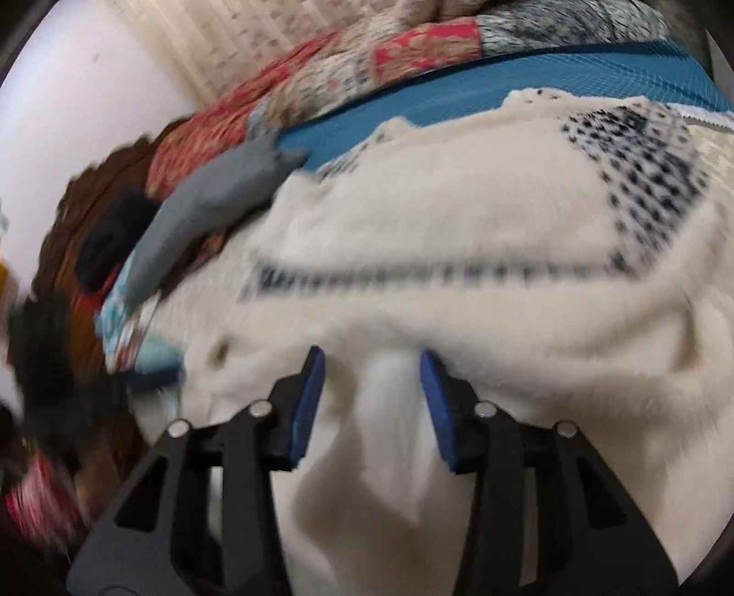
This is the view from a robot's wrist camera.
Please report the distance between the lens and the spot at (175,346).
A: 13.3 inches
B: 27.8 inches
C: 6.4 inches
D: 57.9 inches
A: 13.3 inches

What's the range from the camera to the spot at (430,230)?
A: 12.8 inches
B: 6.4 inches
B: 6.4 inches

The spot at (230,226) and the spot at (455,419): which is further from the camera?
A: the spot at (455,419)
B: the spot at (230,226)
B: the spot at (230,226)

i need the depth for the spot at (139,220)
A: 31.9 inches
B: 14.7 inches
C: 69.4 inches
A: 31.9 inches

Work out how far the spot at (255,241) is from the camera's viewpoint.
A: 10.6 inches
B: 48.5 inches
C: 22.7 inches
A: 10.6 inches

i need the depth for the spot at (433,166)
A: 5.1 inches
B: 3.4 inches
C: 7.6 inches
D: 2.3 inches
C: 7.6 inches

